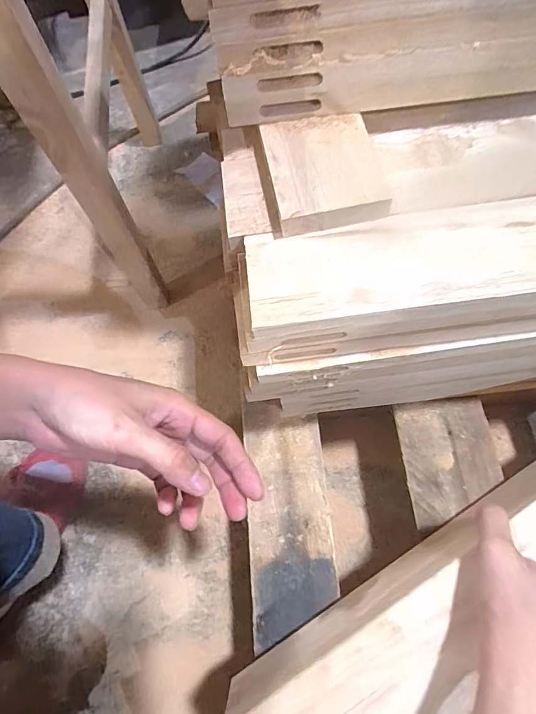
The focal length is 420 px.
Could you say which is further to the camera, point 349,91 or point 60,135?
point 60,135

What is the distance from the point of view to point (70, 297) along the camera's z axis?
0.672 m

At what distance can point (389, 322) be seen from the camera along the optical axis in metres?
0.289

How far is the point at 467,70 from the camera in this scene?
0.301 m

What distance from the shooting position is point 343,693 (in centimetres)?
27.6

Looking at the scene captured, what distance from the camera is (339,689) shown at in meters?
0.277

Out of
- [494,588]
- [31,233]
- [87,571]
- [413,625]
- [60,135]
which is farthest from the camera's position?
[31,233]

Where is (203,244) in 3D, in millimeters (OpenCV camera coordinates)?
(-106, -185, 688)

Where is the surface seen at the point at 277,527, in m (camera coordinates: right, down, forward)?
(0.009, 0.163, 0.401)

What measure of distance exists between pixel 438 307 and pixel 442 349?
2.42 inches

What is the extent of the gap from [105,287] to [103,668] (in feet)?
1.655

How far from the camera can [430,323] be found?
296 mm

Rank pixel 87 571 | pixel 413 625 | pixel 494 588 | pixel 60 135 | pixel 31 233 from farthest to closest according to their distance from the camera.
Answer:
pixel 31 233 → pixel 87 571 → pixel 60 135 → pixel 413 625 → pixel 494 588

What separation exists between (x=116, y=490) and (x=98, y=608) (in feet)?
0.425

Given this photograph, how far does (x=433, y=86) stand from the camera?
308 millimetres

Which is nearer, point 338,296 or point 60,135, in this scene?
point 338,296

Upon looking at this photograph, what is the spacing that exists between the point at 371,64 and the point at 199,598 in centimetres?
53.6

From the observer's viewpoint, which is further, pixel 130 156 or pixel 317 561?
pixel 130 156

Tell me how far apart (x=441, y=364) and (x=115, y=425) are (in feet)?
0.848

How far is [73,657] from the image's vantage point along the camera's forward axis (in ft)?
1.526

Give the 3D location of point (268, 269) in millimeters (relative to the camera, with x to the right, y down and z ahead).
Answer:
(0, -62, 294)

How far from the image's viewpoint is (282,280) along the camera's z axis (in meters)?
0.288

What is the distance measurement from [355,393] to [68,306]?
0.501 metres
